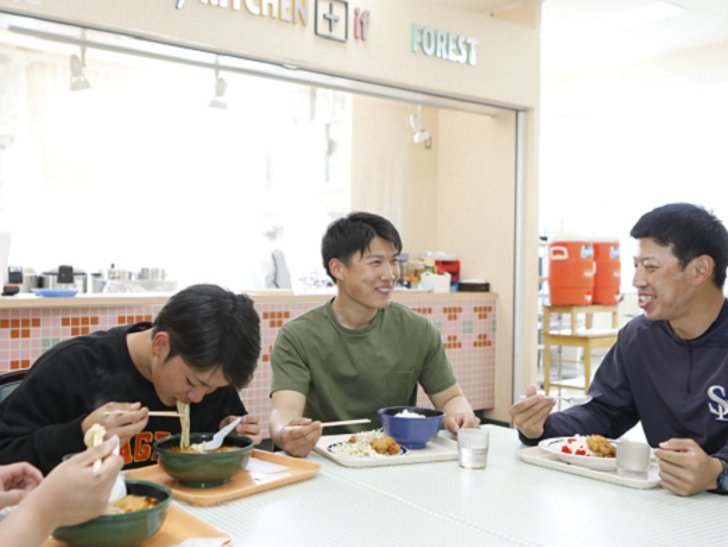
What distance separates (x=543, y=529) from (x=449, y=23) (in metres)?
4.18

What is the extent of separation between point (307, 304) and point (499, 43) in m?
2.32

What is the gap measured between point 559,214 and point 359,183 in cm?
467

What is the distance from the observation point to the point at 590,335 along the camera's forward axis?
526 cm

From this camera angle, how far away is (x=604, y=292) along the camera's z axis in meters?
5.70

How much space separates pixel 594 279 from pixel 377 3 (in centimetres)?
267

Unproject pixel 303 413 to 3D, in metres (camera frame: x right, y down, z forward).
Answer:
(-0.19, 0.44, 2.30)

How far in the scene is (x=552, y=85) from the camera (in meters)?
7.65

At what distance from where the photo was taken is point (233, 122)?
6641 mm

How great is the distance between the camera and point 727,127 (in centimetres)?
952

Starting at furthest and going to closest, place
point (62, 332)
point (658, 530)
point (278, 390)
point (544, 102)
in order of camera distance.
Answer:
point (544, 102) → point (62, 332) → point (278, 390) → point (658, 530)

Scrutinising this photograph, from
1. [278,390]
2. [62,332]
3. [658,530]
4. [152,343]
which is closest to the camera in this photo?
[658,530]

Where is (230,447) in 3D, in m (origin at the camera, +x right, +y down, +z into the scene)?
(-0.29, 0.38, 1.63)

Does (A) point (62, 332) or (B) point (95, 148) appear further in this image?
(B) point (95, 148)

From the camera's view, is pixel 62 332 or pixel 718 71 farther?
pixel 718 71

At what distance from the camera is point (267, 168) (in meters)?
6.72

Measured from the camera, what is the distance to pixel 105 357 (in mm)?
1750

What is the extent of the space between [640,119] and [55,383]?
848 cm

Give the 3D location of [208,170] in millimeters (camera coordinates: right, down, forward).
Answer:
(-1391, -917, 6615)

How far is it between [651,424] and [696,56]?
5637 millimetres

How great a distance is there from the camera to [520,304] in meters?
5.41

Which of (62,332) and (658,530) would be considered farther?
(62,332)

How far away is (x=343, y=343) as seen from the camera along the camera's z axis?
2360mm
